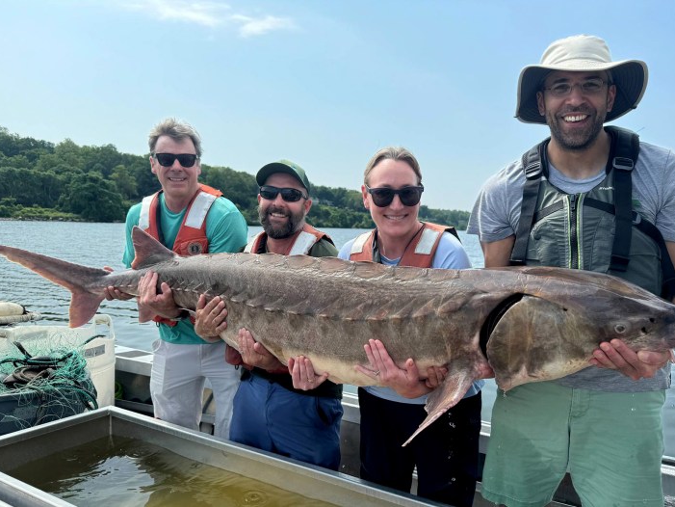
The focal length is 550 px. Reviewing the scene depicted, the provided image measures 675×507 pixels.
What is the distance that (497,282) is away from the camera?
266 cm

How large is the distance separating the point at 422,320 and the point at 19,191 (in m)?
88.7

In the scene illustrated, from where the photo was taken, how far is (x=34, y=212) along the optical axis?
72815 mm

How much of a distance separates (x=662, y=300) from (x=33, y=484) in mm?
3356

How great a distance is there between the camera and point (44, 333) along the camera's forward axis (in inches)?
212

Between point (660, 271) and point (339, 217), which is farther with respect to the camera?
point (339, 217)

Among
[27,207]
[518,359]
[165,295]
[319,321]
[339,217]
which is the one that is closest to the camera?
[518,359]

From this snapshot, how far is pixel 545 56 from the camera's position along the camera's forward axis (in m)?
3.02

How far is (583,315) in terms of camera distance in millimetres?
2405

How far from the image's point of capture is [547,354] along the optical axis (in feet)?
8.07

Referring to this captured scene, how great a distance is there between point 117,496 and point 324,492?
1.16 metres

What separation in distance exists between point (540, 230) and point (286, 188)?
1830mm

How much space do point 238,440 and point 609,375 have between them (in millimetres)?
2369

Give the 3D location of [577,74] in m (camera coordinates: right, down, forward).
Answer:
(1.28, -0.95, 2.88)

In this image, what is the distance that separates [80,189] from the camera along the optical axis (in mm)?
74381

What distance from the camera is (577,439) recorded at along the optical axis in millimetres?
2698

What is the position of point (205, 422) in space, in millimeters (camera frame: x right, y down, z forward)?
(-1289, 1653, 5367)

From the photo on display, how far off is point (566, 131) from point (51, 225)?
68.4 m

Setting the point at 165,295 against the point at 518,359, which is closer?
the point at 518,359

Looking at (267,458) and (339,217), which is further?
(339,217)

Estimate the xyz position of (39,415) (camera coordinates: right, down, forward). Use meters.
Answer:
(-2.04, 1.11, 3.79)

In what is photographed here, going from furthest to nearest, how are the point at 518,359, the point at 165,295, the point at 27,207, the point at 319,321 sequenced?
the point at 27,207, the point at 165,295, the point at 319,321, the point at 518,359

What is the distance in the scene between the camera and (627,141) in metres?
2.83
